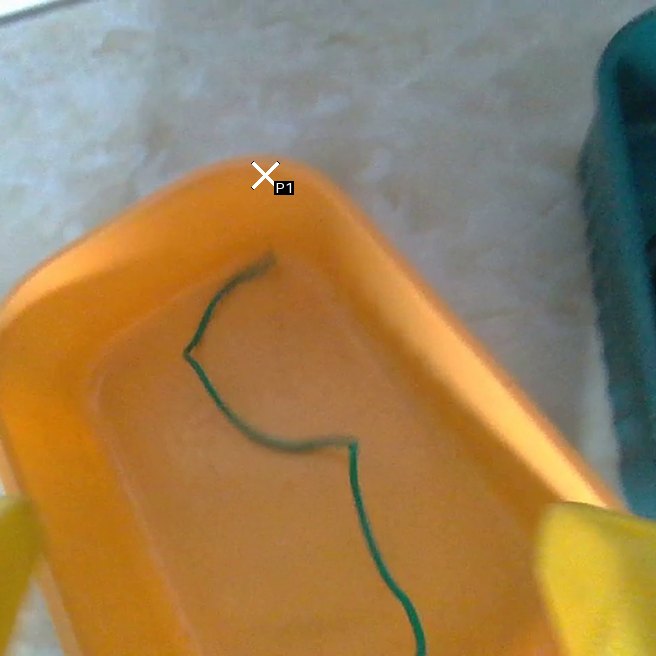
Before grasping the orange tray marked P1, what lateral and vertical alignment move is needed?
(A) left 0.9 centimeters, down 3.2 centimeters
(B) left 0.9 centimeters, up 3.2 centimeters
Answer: (B)
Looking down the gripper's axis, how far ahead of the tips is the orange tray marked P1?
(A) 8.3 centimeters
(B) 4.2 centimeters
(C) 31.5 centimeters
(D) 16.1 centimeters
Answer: (D)
